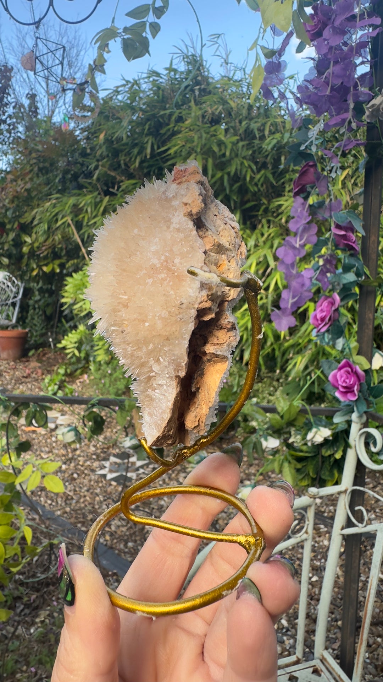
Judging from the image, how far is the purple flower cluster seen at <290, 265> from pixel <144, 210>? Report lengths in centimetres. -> 38.7 cm
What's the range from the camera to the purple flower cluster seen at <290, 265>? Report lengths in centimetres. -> 71.1 cm
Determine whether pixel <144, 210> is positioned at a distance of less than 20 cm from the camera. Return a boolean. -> false
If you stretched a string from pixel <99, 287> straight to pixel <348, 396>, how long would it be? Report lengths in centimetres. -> 45.4 cm
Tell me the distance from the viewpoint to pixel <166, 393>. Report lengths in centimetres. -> 35.3 cm
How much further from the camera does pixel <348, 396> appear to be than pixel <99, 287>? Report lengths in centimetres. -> 34.6 cm
